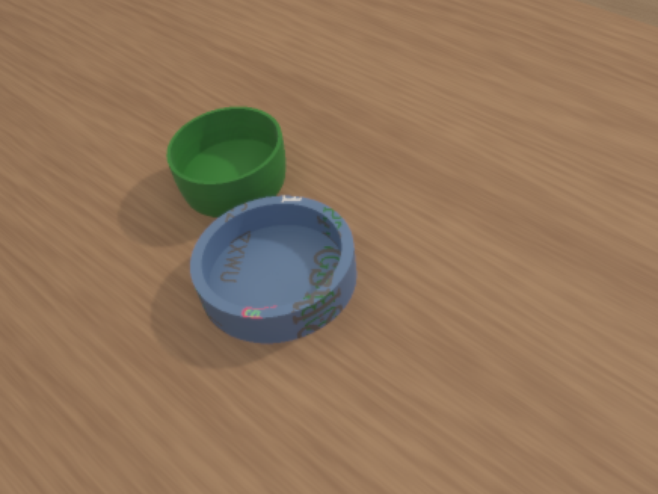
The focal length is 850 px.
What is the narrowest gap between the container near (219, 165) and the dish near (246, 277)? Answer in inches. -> 0.3 in
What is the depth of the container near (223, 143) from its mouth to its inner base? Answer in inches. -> 0.5 in
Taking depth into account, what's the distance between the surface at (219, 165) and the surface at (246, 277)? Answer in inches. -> 2.2 in
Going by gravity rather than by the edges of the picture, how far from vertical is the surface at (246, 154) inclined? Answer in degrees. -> 90°
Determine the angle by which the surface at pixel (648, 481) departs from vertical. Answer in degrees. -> 90°
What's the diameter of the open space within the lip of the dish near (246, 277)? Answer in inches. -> 1.7 in
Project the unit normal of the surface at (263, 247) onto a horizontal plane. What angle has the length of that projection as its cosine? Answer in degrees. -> 90°
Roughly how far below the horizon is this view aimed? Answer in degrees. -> 46°
